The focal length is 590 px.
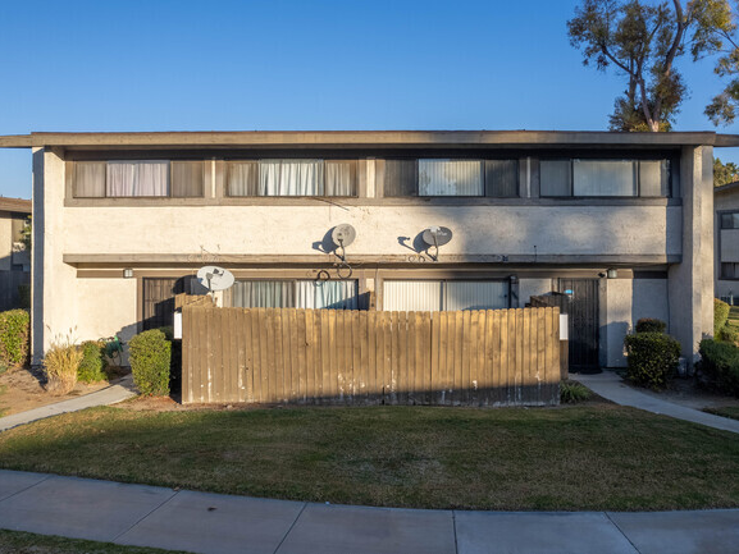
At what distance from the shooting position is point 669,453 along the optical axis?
772cm

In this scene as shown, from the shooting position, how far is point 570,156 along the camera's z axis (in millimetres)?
13337

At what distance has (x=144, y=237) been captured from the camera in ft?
44.3

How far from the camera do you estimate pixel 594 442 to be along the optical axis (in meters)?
8.13

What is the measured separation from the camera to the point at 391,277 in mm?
13584

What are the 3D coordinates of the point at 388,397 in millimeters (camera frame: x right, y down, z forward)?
(341, 2134, 10507)

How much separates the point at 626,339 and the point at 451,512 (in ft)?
25.8

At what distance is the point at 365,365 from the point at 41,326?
7854mm

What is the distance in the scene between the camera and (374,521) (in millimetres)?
5828

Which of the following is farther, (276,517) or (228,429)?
(228,429)

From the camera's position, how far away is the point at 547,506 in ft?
20.1

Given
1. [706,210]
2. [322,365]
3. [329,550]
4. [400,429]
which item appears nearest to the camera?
[329,550]

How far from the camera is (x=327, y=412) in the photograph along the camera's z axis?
9.81 m

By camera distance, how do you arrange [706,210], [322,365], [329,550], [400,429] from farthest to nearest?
1. [706,210]
2. [322,365]
3. [400,429]
4. [329,550]

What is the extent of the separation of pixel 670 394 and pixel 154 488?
9.61 metres

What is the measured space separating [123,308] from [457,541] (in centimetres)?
1094

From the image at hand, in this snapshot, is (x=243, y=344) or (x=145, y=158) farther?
(x=145, y=158)

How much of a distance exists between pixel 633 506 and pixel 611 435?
2426mm

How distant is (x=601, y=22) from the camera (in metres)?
27.4

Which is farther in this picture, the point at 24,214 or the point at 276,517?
the point at 24,214

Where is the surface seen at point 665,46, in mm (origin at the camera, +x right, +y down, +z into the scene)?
(13719, -10688, 27439)

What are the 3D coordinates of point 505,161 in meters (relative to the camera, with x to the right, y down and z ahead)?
(3.06, -2.60, 13.36)

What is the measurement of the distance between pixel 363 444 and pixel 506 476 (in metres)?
2.04
